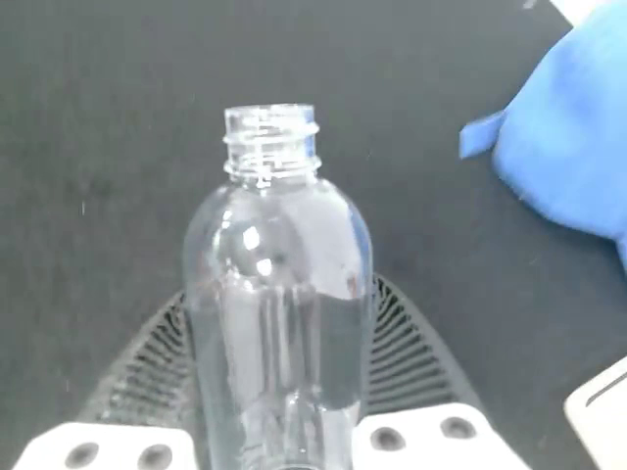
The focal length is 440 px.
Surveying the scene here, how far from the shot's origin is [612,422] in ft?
0.666

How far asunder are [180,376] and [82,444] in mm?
24

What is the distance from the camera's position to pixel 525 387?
0.206 m

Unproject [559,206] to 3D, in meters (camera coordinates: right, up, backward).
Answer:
(0.135, 0.013, -0.239)

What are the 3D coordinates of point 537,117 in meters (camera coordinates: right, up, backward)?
(0.125, 0.062, -0.243)

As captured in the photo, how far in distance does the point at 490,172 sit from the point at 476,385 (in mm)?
118

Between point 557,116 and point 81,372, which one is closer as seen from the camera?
point 81,372

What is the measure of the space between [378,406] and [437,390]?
0.012 meters

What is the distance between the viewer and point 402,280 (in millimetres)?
217

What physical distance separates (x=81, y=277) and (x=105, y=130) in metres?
0.077

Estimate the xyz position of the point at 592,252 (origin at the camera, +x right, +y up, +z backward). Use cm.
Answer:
(15.5, -1.2, -24.3)

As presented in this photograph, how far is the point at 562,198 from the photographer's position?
0.237 metres

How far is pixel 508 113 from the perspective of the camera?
0.259 metres

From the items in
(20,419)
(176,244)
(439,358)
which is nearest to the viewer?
(439,358)

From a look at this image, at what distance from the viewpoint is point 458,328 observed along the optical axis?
0.212 m

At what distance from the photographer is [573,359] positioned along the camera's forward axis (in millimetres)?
215

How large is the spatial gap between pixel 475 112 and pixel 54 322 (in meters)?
0.248

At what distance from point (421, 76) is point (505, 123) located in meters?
0.057

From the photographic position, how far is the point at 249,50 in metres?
0.260

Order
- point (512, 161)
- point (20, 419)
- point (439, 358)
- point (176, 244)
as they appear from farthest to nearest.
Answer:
point (512, 161)
point (176, 244)
point (20, 419)
point (439, 358)

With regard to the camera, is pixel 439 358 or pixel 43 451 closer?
pixel 43 451

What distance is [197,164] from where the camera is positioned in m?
0.224

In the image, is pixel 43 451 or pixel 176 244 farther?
pixel 176 244
